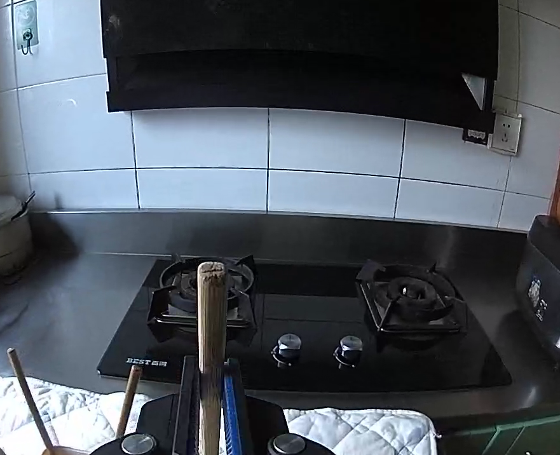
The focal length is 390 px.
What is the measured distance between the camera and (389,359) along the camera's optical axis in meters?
0.660

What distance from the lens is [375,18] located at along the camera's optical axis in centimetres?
73.3

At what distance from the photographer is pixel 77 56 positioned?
82.2 centimetres

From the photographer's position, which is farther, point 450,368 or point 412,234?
point 412,234

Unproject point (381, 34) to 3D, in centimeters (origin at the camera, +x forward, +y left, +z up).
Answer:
(74.8, -23.0, 41.1)

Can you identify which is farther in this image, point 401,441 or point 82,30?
point 82,30

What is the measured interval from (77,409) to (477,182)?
103.9cm

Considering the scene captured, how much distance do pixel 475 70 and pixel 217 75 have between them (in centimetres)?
59.1

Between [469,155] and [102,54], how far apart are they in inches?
37.54

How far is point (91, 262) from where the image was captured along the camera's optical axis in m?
0.936

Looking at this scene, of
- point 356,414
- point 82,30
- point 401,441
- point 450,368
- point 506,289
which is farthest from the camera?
point 506,289

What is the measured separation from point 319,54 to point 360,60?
0.091m

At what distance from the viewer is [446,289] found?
79.5 cm

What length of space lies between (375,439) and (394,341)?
271 mm

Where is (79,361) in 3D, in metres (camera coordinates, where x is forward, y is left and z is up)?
(0.590, 0.347, -0.233)

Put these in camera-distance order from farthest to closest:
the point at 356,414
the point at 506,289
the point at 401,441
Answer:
the point at 506,289 → the point at 356,414 → the point at 401,441

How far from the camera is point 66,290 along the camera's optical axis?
0.798 metres

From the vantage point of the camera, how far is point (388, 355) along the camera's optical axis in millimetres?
674

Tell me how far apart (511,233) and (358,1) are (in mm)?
729

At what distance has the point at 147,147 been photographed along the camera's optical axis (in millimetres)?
920

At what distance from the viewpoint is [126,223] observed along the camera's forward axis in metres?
0.965

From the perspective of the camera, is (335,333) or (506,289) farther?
(506,289)

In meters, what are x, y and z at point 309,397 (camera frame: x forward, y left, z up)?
(0.571, -0.054, -0.262)
